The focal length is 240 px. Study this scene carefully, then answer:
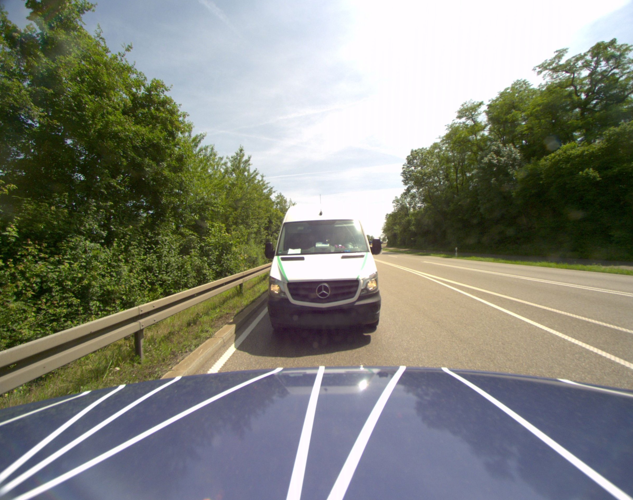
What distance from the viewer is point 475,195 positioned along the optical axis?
32.6 metres

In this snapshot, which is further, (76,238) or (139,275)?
(139,275)

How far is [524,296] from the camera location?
684 centimetres

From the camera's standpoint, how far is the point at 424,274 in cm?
1232

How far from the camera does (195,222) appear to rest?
9.96 meters

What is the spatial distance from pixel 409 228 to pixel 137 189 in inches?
2500

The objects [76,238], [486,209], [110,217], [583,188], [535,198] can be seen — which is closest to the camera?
[76,238]

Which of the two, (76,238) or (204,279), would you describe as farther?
(204,279)

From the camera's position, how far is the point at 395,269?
15.0 meters

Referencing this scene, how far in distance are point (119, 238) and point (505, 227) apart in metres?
33.8

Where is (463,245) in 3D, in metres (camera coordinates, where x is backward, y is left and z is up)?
(-34.45, -21.67, 0.67)

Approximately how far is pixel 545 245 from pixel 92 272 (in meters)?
31.5

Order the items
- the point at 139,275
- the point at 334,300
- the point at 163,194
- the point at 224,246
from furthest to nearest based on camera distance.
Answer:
the point at 224,246 > the point at 163,194 > the point at 139,275 > the point at 334,300

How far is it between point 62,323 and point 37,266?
108 cm

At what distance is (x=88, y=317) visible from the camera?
16.1 feet

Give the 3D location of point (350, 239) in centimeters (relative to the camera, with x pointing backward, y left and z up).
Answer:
(-568, -84, 26)

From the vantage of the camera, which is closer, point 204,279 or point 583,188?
point 204,279

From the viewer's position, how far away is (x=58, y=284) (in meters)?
4.42

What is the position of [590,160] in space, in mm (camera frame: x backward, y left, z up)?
(-16729, -19902, 6507)

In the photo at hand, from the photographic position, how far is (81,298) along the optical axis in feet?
15.7

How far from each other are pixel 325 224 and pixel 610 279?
39.2 ft

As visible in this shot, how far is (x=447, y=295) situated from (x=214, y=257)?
8.63 m

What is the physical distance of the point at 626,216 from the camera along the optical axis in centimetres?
1597
